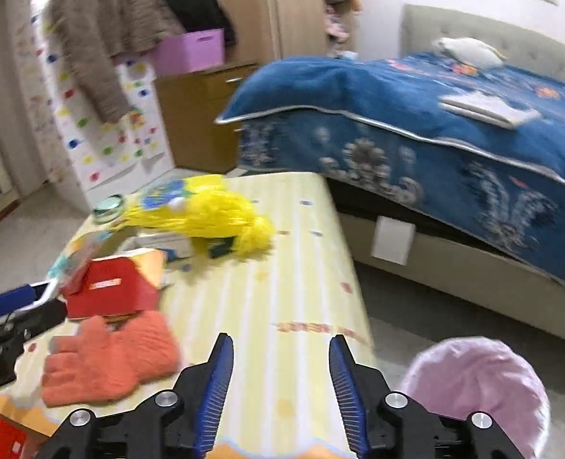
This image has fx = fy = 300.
Q: Please compare the point at <33, 231> and the pink bin at pixel <479, 377> and say which is nearer to the camera.
A) the point at <33, 231>
B) the pink bin at pixel <479, 377>
A: B) the pink bin at pixel <479, 377>
Q: Please determine whether the point at <162, 320> is closer to the camera than the point at <359, 120>.
A) Yes
B) No
A: A) Yes
Q: Which is the far one, the point at <287, 301> or the point at <345, 354>?
A) the point at <345, 354>
B) the point at <287, 301>
A: B) the point at <287, 301>
Q: What's the distance from my viewpoint to the point at <252, 59>?
A) 146.3 cm
B) 71.0 cm
C) 620.6 cm
D) 301.3 cm
A: A) 146.3 cm
Q: i need the depth for the point at <338, 231>
A) 200.8 cm
B) 94.6 cm
C) 44.6 cm
D) 21.0 cm
A: C) 44.6 cm
